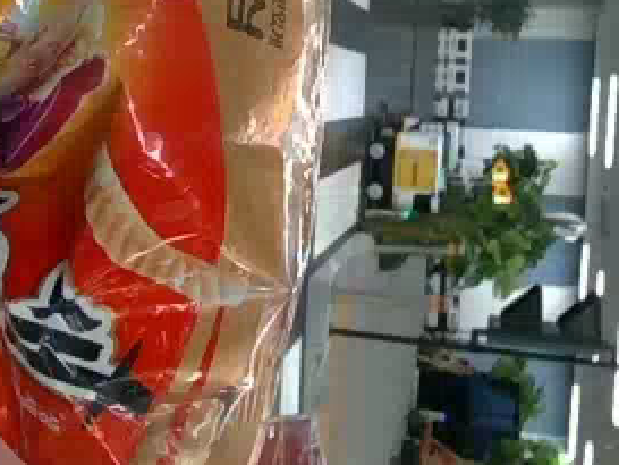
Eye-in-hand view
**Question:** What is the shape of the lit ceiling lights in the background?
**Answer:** The lit ceiling lights are long, narrow strips.

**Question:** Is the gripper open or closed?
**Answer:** The gripper cannot be seen clearly enough in this photo to tell whether it is open or closed.

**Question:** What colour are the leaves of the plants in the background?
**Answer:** Green

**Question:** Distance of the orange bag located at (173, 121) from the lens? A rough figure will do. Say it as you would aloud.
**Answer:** Fifteen centimetres

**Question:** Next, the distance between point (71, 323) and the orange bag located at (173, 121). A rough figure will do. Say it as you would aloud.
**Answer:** Four centimetres

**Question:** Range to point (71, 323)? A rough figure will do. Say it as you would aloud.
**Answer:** Fifteen centimetres

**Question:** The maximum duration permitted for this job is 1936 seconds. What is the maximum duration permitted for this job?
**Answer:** 1936 seconds

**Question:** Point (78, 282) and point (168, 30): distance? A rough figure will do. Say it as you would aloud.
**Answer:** Five centimetres

